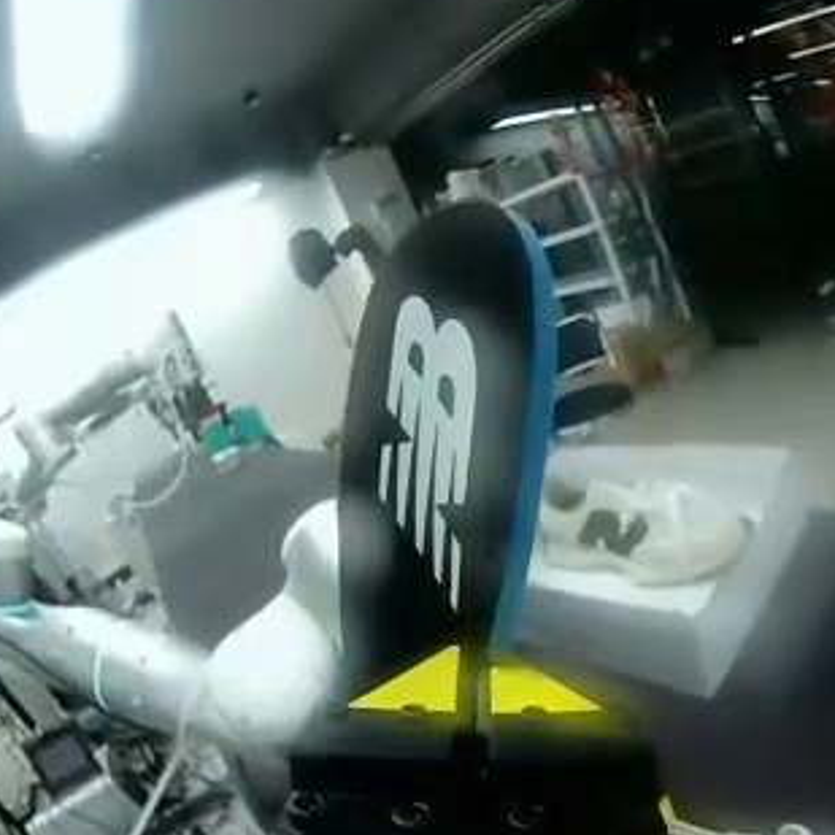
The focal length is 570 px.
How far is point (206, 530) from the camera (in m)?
1.631
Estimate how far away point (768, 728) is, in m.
0.389
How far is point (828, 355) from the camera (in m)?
2.804
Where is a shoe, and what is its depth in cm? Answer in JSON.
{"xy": [647, 530], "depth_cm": 63.2}
